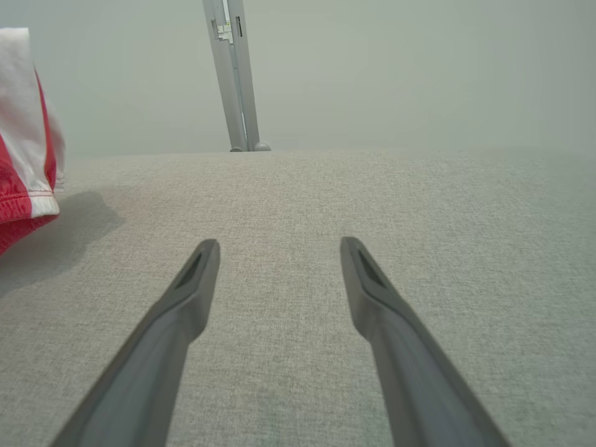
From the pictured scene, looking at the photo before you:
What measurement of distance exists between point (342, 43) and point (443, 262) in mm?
538

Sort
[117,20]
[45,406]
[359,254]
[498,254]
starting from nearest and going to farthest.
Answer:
[359,254], [45,406], [498,254], [117,20]

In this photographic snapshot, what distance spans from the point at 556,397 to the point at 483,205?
163 mm

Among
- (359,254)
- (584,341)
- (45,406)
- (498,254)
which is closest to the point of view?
(359,254)

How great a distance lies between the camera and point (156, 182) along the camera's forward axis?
33.3 centimetres

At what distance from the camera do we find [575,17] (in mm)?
558

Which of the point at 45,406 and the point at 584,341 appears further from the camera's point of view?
the point at 584,341

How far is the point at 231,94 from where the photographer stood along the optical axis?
0.669m

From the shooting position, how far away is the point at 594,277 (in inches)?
8.41

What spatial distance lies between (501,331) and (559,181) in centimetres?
21.6

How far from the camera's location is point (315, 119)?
698mm

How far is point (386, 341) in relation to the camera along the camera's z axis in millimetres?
73

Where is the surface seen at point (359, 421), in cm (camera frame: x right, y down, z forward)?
(2.9, 9.4, 14.7)

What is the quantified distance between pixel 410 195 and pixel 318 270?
0.130 m

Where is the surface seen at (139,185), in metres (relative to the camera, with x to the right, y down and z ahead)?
(-0.180, -0.043, 0.332)

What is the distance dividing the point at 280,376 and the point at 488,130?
72.8 centimetres

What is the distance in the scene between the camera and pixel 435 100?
2.162ft

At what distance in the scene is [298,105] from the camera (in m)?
0.681

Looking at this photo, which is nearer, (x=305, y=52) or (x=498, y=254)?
(x=498, y=254)

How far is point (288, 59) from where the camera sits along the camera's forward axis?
0.625 metres

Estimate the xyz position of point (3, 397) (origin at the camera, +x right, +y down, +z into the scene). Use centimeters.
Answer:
(-16.6, 9.9, 15.2)

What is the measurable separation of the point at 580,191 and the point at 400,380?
1.124 feet

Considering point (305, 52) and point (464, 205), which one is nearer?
point (464, 205)
